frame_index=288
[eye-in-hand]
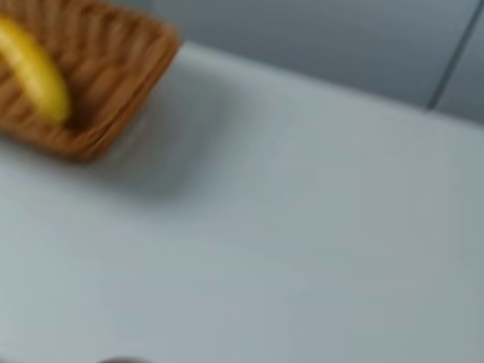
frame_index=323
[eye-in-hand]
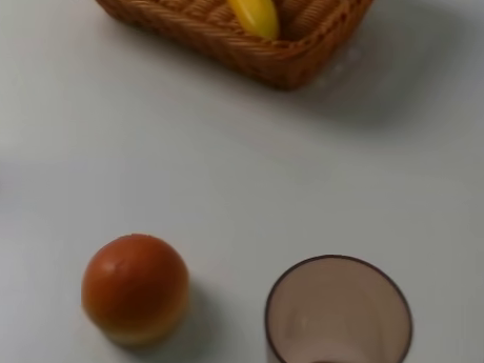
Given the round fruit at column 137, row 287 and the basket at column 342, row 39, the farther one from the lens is the basket.
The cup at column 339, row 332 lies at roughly 0.363 m from the camera.
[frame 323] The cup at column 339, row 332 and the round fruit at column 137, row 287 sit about 0.117 m from each other.
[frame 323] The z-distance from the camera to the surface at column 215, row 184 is 0.482 m.
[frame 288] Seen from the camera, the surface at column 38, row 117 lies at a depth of 0.591 m.
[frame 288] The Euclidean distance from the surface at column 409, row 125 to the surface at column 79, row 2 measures 0.373 m.
